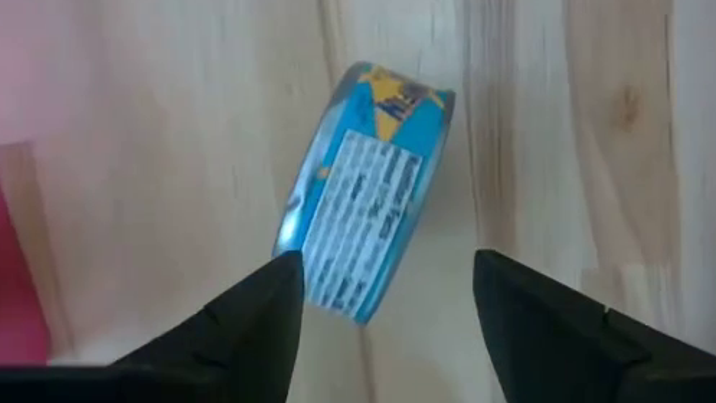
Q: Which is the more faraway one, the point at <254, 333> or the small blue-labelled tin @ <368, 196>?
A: The small blue-labelled tin @ <368, 196>.
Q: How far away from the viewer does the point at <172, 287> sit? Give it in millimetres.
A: Maybe 220mm.
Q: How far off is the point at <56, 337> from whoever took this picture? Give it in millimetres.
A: Depth: 228mm.
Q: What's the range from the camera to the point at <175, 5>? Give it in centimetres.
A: I'd say 19.6cm.
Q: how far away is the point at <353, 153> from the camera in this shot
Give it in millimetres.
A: Its depth is about 123mm.
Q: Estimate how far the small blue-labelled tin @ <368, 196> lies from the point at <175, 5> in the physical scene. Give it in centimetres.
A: The distance is about 13.8cm.
